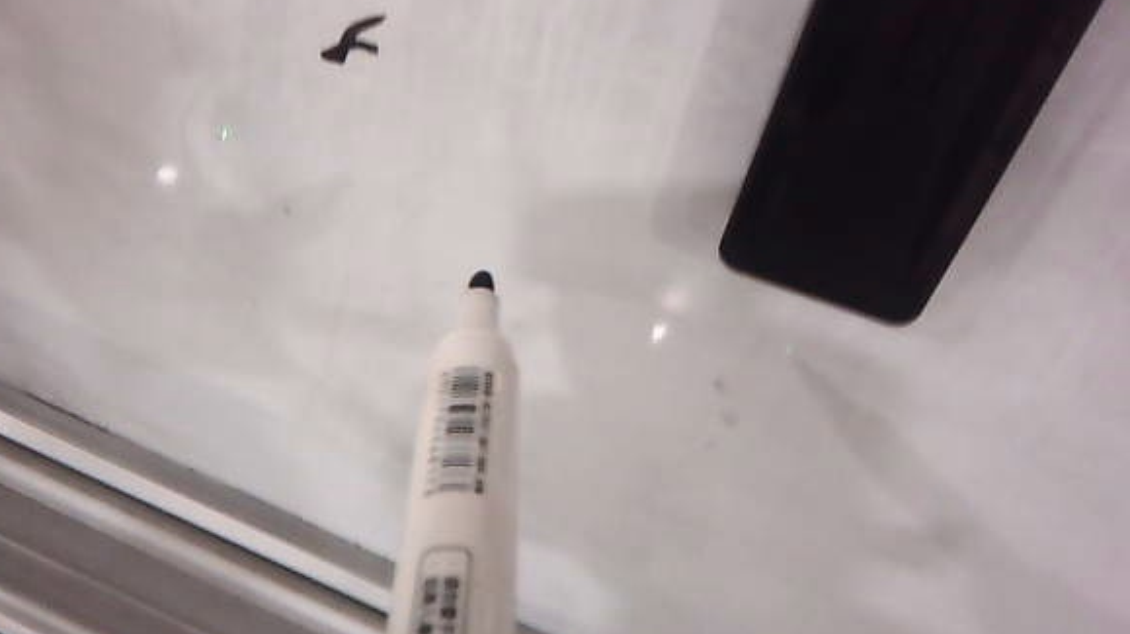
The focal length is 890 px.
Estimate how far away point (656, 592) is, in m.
0.33
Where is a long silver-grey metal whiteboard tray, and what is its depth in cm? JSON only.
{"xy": [96, 510], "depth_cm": 40.6}
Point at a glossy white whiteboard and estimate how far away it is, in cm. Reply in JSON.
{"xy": [527, 180], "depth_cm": 25.2}
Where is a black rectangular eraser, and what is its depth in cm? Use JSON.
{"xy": [918, 104], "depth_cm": 18.2}
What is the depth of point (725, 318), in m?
0.26
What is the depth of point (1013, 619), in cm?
28.2
